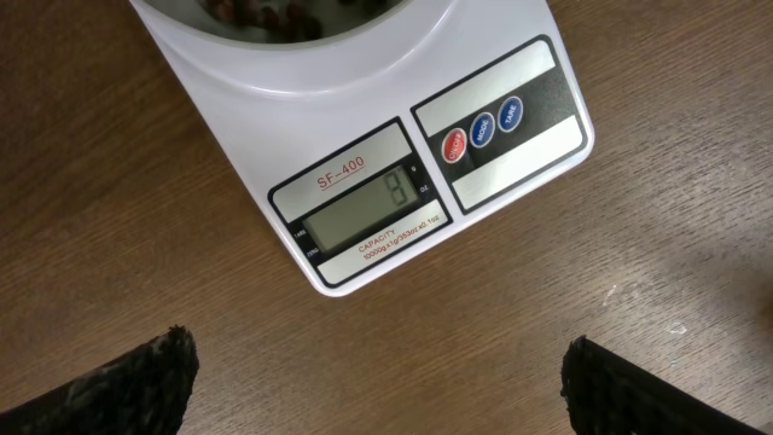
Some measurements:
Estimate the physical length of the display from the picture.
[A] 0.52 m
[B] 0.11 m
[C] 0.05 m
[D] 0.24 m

C

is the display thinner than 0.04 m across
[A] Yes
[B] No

A

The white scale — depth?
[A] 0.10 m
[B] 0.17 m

B

